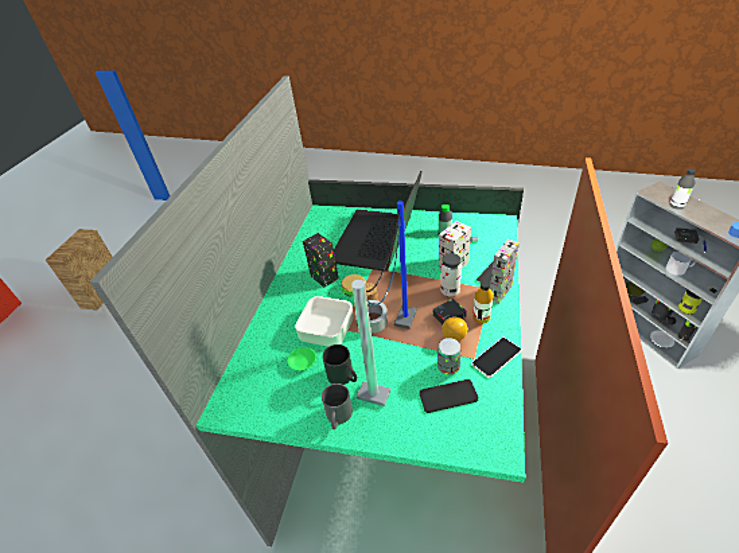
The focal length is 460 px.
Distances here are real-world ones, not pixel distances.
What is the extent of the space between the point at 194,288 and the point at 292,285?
486 mm

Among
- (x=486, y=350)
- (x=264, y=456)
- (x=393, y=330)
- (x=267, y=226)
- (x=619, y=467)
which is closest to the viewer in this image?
(x=619, y=467)

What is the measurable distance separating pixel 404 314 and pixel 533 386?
1211 millimetres

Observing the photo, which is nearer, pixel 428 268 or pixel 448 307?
pixel 448 307

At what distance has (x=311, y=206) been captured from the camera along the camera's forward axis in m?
2.051

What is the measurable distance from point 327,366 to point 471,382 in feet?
1.336

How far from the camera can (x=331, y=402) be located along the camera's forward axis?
4.249ft

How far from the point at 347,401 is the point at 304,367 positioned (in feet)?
0.765

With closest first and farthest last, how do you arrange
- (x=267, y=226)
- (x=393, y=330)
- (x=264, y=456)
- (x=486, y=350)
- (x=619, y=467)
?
(x=619, y=467) < (x=486, y=350) < (x=393, y=330) < (x=267, y=226) < (x=264, y=456)

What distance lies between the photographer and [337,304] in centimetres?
154.7

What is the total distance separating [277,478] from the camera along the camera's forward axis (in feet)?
6.280

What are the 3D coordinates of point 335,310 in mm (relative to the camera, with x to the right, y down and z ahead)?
(-113, 114, 1564)

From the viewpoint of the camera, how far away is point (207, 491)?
2.101m

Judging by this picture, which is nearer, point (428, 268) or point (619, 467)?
point (619, 467)

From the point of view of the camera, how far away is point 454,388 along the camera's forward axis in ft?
4.243

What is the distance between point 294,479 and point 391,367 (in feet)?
3.482

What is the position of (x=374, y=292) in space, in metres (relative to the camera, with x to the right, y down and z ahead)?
(0.018, 0.054, 1.534)

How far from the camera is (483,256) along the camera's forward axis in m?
1.709

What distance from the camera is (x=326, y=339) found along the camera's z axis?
1432 millimetres

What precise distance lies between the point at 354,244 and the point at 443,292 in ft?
1.415

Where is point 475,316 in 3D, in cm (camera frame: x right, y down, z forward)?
(33.7, 12.8, 146.3)

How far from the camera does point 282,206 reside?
68.46 inches
